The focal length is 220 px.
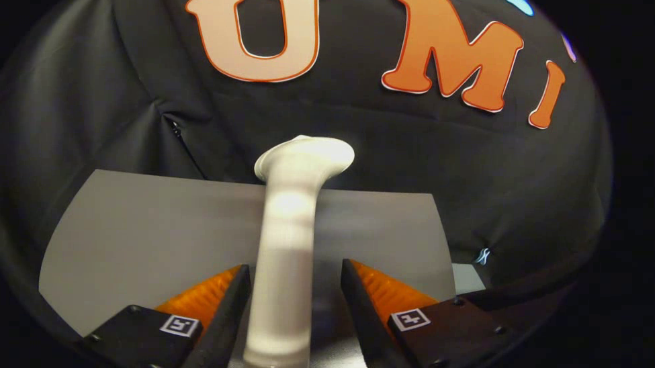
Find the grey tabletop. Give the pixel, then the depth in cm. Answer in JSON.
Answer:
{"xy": [140, 231], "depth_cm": 16.4}

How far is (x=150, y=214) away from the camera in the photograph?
0.591 feet

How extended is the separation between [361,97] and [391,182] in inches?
12.97

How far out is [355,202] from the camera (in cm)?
22.3

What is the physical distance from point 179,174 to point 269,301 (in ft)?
2.409

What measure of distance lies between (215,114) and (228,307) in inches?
24.84

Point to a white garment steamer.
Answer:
[288, 224]

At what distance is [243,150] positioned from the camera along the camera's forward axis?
0.674 meters

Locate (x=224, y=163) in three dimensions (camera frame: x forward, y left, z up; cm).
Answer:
(72.6, 36.7, 8.5)

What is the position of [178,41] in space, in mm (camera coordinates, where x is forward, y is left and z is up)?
(341, 357, 421)

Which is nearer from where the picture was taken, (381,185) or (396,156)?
(396,156)

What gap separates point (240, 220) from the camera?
191 millimetres

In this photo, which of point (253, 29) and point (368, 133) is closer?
point (253, 29)

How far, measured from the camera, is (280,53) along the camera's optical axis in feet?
1.309

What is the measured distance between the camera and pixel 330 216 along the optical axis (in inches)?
8.17

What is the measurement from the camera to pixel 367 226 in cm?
20.1

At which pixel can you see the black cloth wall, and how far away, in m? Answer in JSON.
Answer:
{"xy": [408, 170], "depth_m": 0.650}

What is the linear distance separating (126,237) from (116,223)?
0.033m

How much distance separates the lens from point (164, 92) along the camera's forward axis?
1.499 ft

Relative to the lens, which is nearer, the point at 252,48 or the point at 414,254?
the point at 414,254
